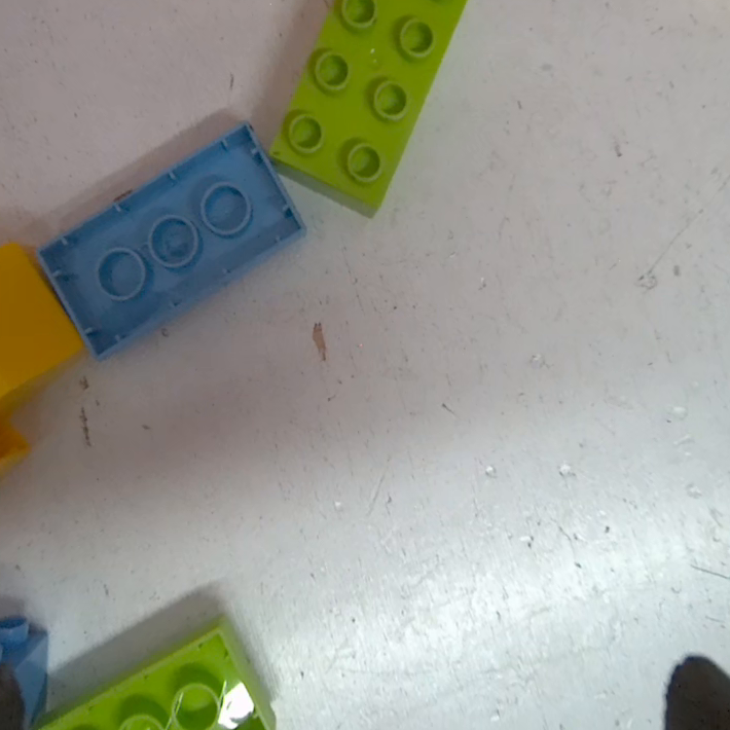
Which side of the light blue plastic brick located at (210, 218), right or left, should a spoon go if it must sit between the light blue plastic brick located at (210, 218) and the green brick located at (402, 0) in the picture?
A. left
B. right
B
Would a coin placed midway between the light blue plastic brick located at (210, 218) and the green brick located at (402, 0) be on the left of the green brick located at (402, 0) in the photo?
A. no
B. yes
B
